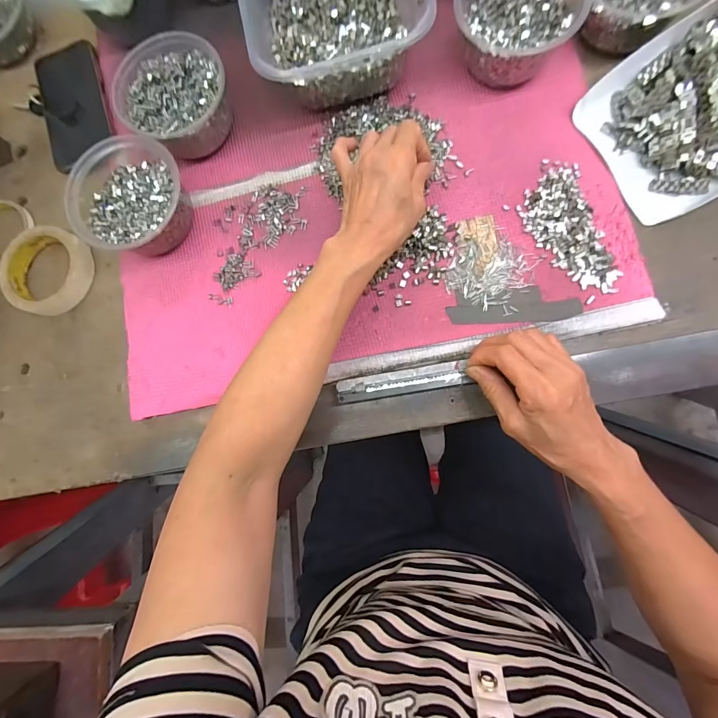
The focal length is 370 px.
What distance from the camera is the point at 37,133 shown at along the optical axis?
0.449m

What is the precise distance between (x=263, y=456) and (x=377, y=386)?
12.3 centimetres

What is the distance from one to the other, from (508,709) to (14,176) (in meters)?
0.719

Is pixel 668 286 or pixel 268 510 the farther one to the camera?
pixel 668 286

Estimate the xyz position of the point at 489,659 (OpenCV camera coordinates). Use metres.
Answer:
(0.091, 0.209, 0.255)

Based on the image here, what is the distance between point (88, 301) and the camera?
420 mm

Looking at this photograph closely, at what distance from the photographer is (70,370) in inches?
16.08

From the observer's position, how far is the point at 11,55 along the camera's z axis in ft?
1.520

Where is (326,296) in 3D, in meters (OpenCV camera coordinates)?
(-0.026, -0.050, 0.293)

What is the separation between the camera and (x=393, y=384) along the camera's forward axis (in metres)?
0.343

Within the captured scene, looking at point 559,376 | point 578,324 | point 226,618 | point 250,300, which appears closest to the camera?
point 226,618

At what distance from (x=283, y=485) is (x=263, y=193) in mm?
687

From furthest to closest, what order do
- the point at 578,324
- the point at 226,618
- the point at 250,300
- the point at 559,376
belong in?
the point at 250,300 > the point at 578,324 > the point at 559,376 > the point at 226,618

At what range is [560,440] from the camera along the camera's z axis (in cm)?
27.2

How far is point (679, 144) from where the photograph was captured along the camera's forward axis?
1.121 ft

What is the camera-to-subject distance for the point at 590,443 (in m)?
0.275

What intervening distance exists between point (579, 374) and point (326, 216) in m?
0.283

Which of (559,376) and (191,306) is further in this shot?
(191,306)

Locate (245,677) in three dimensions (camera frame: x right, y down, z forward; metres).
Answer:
(-0.060, 0.168, 0.194)

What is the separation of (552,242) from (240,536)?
367 millimetres

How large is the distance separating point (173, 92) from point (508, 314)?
0.420 m

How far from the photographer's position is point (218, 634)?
19.3 cm

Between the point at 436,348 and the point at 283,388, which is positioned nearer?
the point at 283,388
